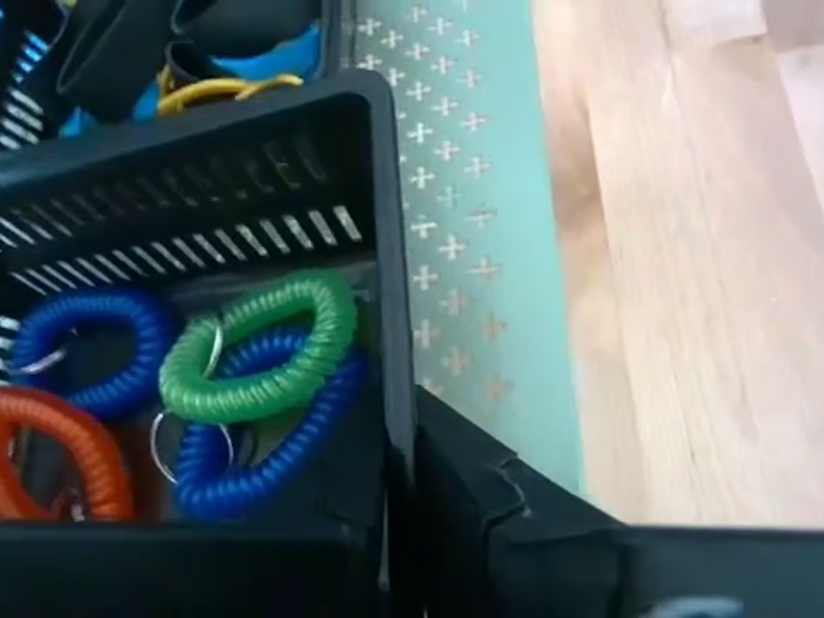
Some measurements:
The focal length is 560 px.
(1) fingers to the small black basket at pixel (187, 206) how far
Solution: 0.074 m
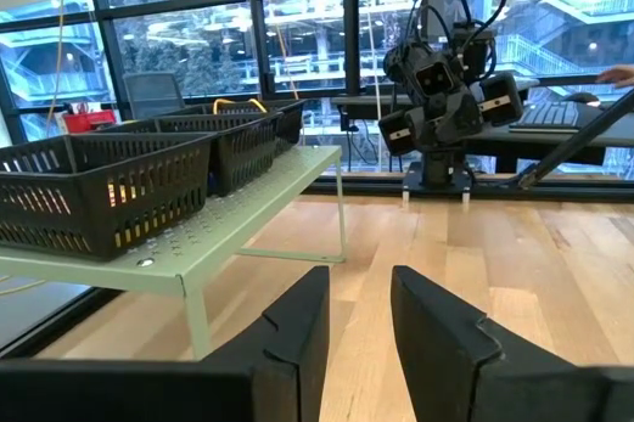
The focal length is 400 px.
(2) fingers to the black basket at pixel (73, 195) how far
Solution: 0.157 m
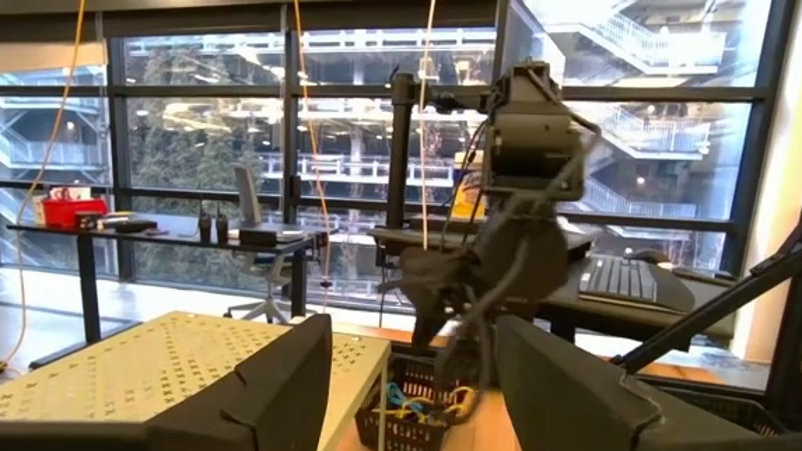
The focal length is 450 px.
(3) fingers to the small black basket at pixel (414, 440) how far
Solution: 0.405 m
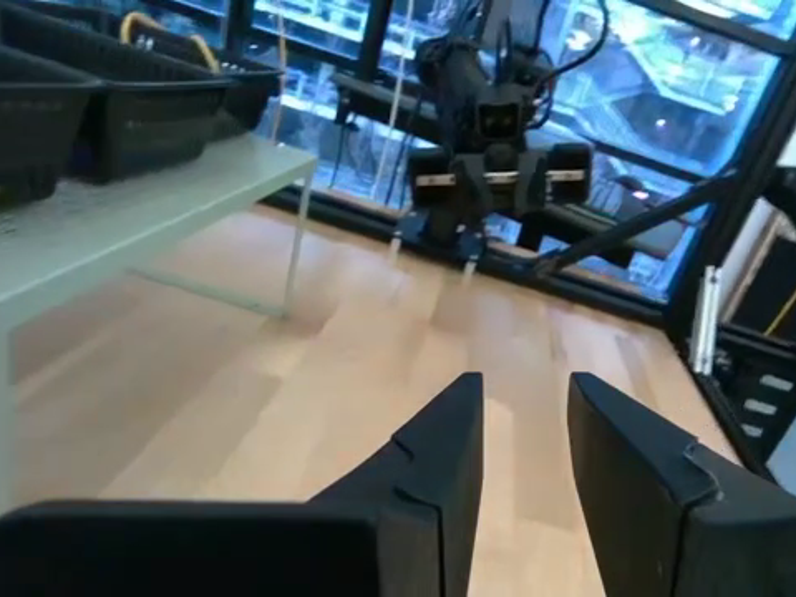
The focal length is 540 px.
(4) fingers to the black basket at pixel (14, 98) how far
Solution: 0.210 m
